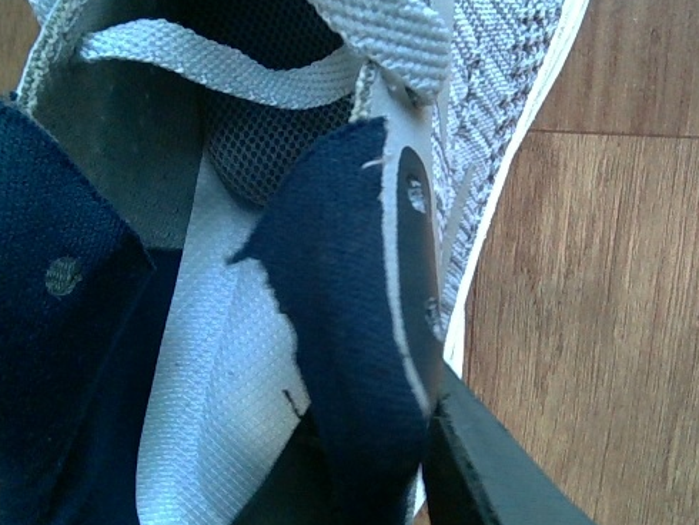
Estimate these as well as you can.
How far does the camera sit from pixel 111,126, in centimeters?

9.5 centimeters.

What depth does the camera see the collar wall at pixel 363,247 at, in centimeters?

6.4 centimeters.

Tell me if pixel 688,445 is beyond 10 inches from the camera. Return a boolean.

False

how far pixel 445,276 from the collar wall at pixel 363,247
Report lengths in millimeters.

50 millimeters.

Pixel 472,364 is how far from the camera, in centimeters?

16.9 centimeters.

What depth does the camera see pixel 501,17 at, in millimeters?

98 millimeters.

